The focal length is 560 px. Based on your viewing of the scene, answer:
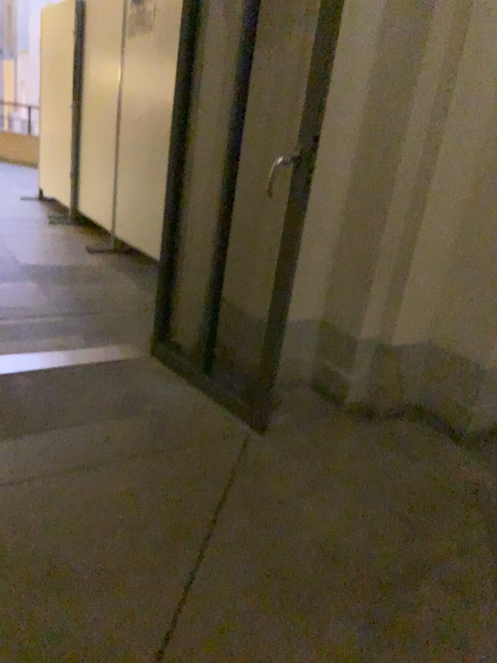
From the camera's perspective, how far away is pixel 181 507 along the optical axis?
1676mm

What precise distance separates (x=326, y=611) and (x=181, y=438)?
852 millimetres

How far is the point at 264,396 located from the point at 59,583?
1005mm

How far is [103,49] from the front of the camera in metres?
4.53

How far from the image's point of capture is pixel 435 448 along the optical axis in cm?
222

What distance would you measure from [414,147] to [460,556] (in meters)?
1.42

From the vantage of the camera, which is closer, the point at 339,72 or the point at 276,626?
the point at 276,626

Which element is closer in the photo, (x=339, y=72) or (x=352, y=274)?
(x=339, y=72)

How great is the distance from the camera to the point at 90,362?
2.53 m

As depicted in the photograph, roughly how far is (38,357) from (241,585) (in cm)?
152

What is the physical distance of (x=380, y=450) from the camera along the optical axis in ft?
7.05

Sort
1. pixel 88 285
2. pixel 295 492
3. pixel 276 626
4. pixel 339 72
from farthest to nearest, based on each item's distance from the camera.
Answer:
pixel 88 285 → pixel 339 72 → pixel 295 492 → pixel 276 626

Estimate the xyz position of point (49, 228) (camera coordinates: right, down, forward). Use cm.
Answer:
(-178, -86, 498)

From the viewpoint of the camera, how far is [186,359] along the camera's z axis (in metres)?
2.65

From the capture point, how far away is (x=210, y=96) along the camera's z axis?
2.48 metres

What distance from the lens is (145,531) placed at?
5.12 ft

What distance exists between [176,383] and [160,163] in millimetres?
1945

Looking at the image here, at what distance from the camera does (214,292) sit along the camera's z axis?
2.37m

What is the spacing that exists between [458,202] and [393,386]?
81 cm

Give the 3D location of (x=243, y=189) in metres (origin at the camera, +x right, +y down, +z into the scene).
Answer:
(-0.02, -0.58, 2.39)

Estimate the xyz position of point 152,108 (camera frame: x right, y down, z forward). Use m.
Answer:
(-0.65, -1.48, 3.81)

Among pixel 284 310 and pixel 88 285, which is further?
pixel 88 285

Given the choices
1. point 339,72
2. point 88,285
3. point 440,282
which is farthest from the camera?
point 88,285
